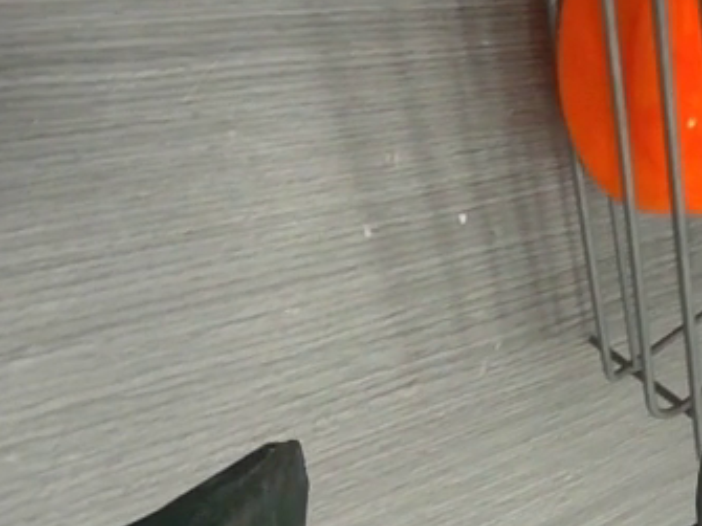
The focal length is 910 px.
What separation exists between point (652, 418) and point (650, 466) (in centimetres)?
2.4

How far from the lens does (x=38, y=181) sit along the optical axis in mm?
227

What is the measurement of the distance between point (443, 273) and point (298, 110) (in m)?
0.07

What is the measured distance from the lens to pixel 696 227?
1.138ft

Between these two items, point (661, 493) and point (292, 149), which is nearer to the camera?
point (292, 149)

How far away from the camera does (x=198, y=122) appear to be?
242mm

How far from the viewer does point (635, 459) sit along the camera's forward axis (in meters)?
0.37

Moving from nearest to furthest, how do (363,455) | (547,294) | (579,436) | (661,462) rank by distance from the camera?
(363,455) < (547,294) < (579,436) < (661,462)

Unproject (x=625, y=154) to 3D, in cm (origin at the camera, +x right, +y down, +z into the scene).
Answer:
(7.6, -3.0, 24.4)

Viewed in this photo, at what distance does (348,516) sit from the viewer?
29.7 cm

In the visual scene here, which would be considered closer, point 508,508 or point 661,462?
point 508,508

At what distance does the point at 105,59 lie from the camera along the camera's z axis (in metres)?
0.23

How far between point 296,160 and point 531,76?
0.276ft

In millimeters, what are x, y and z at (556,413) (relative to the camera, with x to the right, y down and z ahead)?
(78, 57, 334)

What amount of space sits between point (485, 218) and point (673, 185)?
0.08m

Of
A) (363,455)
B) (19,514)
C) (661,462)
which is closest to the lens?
(19,514)

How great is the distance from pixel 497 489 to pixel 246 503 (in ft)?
0.76

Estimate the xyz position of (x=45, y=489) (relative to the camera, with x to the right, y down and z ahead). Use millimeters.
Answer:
(-77, 59, 245)

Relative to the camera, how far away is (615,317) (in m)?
0.34

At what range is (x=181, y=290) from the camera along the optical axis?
0.821 feet

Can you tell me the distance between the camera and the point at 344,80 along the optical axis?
258 millimetres

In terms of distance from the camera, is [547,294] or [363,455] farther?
[547,294]

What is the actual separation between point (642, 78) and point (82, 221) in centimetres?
14.6
